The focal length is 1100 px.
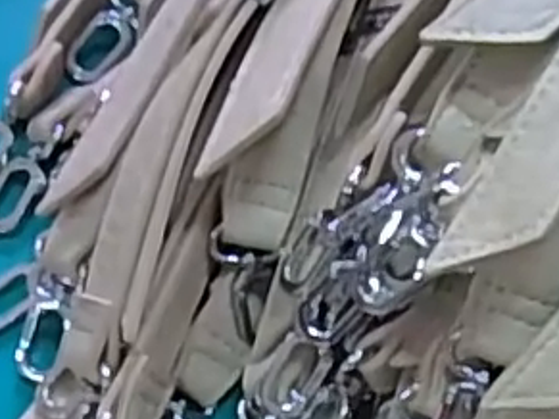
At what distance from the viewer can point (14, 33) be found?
447 millimetres

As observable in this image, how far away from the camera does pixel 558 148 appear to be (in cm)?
25.2

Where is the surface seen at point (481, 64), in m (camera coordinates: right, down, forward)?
(0.053, -0.038, 0.289)

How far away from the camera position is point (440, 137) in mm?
290

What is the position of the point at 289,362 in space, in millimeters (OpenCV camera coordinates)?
(3, 47, 338)

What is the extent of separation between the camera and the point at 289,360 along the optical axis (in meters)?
0.338

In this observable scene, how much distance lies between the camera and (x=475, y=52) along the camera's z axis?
0.289 metres

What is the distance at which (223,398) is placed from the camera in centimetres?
36.4

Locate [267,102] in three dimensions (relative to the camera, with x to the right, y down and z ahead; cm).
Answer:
(-0.3, -3.1, 32.6)

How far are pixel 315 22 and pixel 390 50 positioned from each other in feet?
0.084

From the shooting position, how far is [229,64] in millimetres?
342

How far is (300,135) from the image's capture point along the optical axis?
34.5 centimetres

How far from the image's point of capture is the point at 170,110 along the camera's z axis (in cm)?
34.5
